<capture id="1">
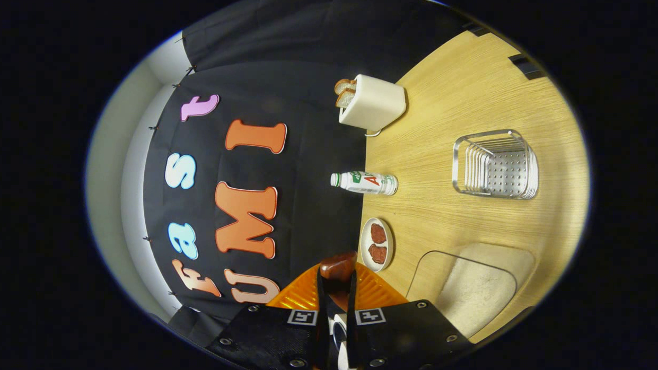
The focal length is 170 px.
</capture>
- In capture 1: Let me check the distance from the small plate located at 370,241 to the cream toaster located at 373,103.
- The distance is about 532 mm.
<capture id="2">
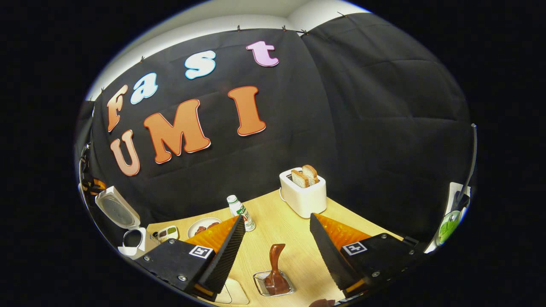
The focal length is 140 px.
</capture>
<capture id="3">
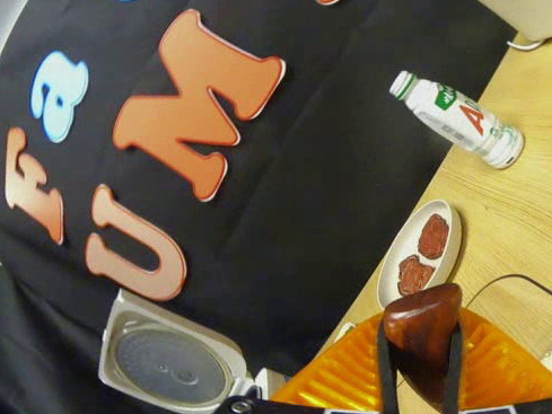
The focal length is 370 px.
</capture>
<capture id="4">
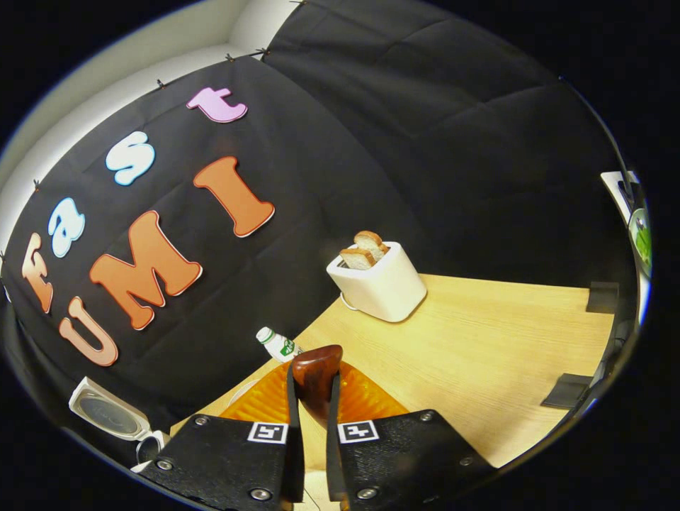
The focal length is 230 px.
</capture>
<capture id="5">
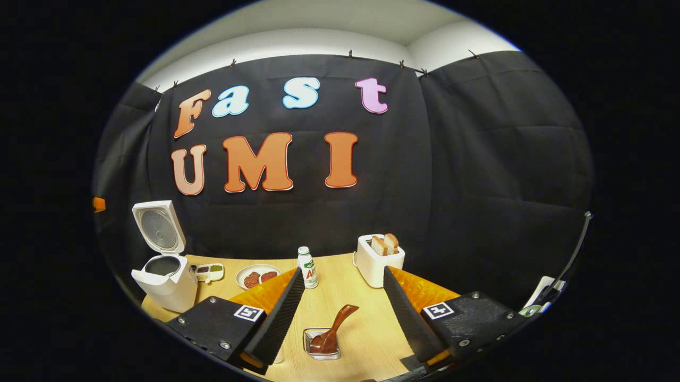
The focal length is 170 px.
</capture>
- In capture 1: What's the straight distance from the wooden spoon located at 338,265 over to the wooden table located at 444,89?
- Around 420 mm, point to point.
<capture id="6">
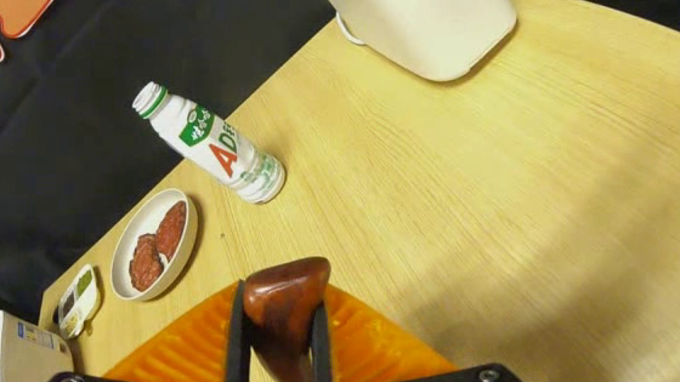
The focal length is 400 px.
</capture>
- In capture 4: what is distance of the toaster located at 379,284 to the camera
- It's roughly 394 mm from the lens.
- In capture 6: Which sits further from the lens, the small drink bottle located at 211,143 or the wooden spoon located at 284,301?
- That would be the small drink bottle.
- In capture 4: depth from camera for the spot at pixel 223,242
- Close to 629 mm.
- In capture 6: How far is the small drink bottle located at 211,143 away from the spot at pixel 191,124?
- roughly 30 mm
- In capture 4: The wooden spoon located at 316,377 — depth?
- It's about 97 mm away.
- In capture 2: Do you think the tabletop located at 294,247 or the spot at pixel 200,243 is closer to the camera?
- The spot at pixel 200,243 is in front.
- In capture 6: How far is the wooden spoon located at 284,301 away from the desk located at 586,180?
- Straight line: 215 mm.
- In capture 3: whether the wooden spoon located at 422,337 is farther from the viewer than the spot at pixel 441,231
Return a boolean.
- false
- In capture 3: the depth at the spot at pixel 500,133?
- Depth: 359 mm.
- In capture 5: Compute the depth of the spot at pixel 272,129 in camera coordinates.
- Somewhere near 694 mm.
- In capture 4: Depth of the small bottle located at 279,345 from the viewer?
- About 394 mm from the camera.
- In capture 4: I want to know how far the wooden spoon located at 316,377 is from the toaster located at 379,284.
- Somewhere around 309 mm.
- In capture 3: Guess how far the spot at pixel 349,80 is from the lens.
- The camera is 669 mm from the spot at pixel 349,80.
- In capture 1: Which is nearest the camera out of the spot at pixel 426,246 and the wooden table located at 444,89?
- The wooden table located at 444,89 is nearer.
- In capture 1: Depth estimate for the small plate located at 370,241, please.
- Looks like 591 mm.
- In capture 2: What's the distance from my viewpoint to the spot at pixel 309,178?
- Around 447 mm.
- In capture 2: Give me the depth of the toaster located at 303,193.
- About 409 mm.
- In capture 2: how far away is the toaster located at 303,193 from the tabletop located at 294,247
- Close to 207 mm.
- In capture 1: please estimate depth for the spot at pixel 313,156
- 739 mm from the camera.
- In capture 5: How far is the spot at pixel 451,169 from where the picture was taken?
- The depth is 750 mm.
